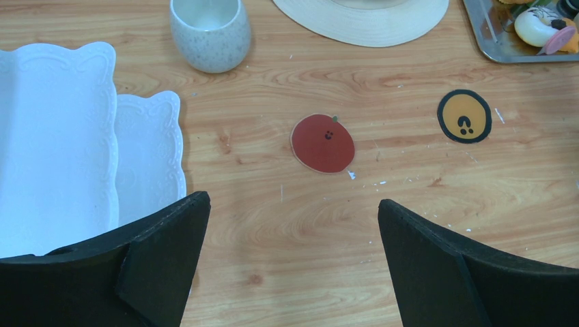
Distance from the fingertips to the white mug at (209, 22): 32 cm.
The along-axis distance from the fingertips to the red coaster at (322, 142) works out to 19 cm.
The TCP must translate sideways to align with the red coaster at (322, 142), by 3 cm to the right.
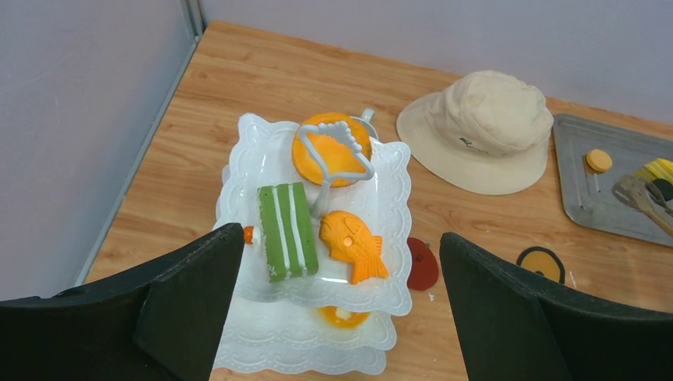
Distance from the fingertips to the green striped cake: 10 cm.
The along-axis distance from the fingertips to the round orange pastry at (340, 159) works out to 10 cm.
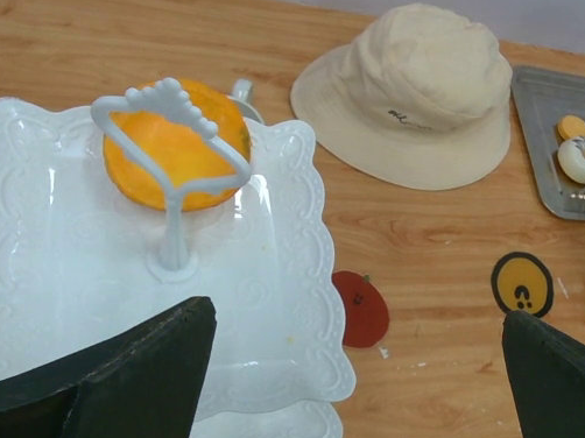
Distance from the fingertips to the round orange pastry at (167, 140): 12 cm.
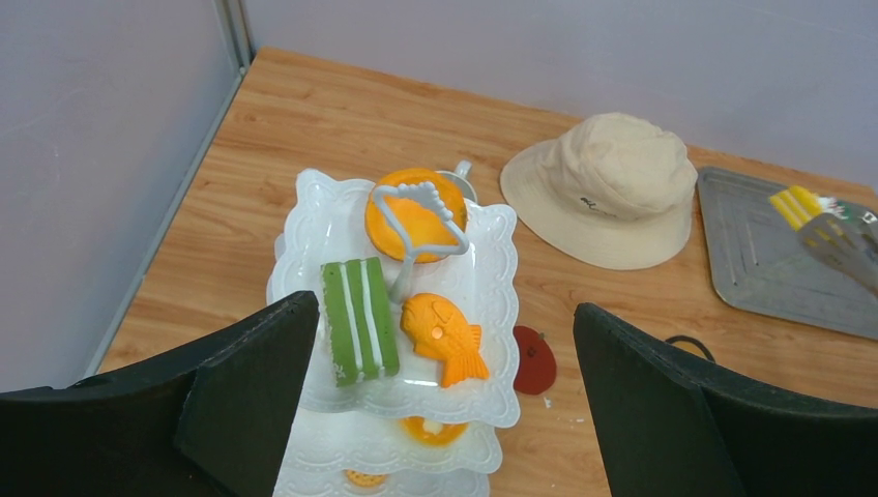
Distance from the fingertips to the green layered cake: 10 cm.
